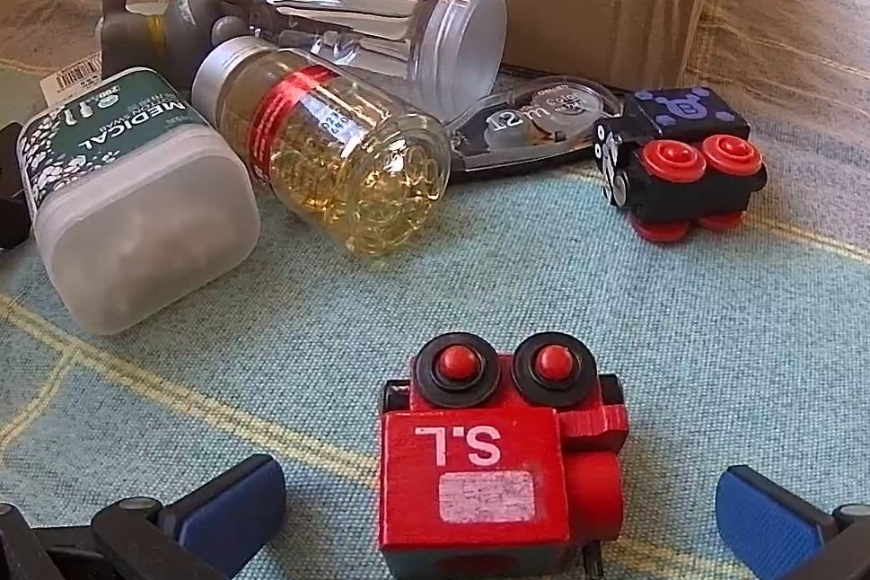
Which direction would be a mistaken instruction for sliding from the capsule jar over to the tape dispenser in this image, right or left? left
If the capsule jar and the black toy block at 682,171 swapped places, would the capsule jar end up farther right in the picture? yes
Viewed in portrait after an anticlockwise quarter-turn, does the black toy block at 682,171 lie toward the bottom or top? top
